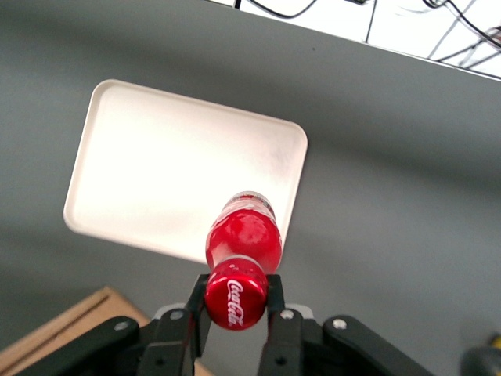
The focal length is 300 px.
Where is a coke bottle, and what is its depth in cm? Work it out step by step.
Pixel: (244, 242)
Edge pixels: (206, 260), (278, 261)
Apparent size = sqrt((278 - 206)^2 + (261 - 260)^2) = 72 px
Real size: about 4.2 cm
Depth = focal length * real size / apparent size = 300 * 4.2 / 72 = 17.5 cm
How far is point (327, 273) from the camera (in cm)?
53.5
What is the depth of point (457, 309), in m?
0.540
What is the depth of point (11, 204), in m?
0.524
